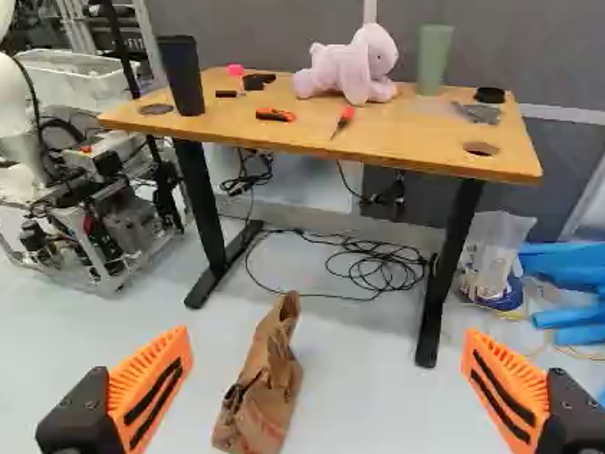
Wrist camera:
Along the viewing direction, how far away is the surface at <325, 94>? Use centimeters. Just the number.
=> 108.2
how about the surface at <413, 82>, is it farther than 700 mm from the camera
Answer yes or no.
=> yes
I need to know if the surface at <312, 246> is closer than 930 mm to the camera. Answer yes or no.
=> no
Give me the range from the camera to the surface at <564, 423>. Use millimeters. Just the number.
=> 100
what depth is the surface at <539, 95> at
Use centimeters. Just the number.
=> 111.0
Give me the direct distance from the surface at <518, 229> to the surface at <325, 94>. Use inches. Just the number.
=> 30.4
